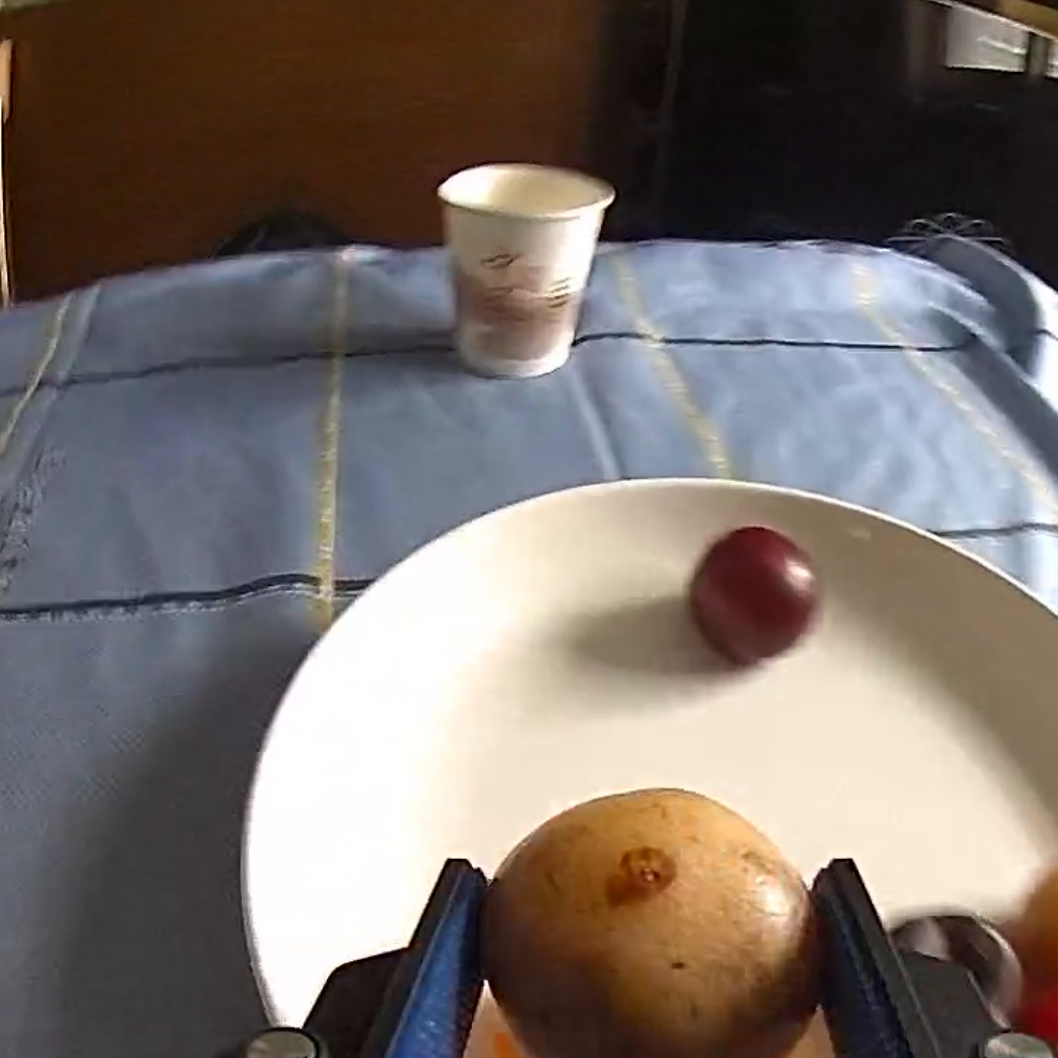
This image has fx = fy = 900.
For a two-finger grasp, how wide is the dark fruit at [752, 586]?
3.8 cm.
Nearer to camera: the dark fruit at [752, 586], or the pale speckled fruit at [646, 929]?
The pale speckled fruit.
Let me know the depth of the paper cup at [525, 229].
33.6 cm.
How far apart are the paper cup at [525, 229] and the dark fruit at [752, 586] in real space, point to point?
19.1 cm.
